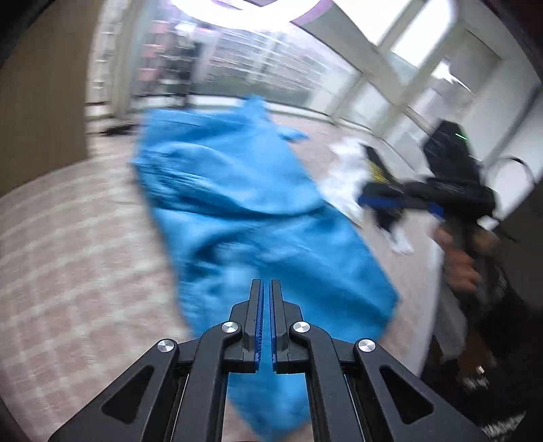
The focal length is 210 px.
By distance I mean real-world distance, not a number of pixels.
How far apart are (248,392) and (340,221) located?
290mm

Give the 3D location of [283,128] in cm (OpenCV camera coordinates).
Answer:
(2.9, -22.1, 41.4)

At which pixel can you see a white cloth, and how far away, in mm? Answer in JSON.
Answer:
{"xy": [343, 169], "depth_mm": 531}

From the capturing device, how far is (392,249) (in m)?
0.44

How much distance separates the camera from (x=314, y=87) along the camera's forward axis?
0.60 metres

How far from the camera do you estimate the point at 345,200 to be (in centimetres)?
44.7

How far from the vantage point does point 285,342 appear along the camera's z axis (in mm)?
75

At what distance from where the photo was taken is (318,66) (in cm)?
50.3

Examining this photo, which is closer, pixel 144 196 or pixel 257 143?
pixel 144 196

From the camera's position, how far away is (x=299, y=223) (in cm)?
30.7

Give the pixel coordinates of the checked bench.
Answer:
(68, 255)

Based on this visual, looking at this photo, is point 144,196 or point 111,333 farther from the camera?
point 144,196

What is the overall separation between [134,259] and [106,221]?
0.218 feet

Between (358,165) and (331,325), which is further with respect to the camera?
(358,165)

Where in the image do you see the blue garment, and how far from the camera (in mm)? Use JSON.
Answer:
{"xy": [244, 211], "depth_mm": 268}

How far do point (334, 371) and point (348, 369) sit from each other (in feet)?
0.05

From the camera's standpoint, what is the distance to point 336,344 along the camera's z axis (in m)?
0.07

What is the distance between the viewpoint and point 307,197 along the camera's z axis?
33.8cm

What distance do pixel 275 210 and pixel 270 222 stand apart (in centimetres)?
2.2

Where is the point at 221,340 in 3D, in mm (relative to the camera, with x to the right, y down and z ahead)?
(-18, 41, 69)
